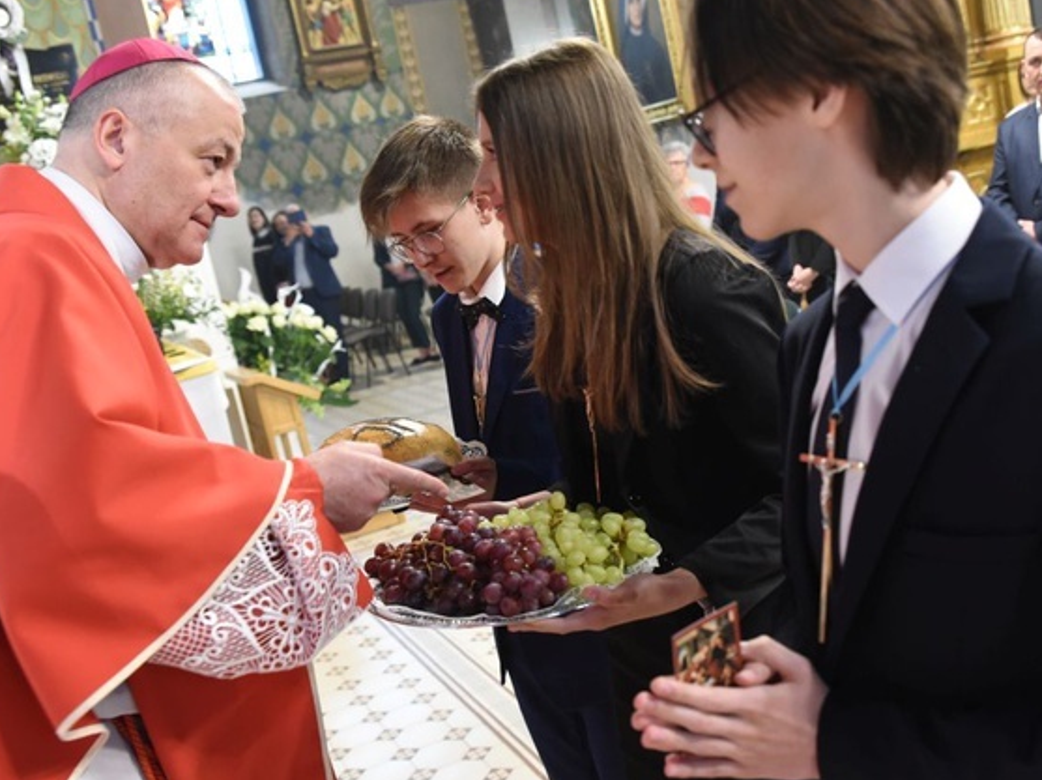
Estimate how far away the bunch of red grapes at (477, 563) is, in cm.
181.1
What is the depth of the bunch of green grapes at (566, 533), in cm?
181.4
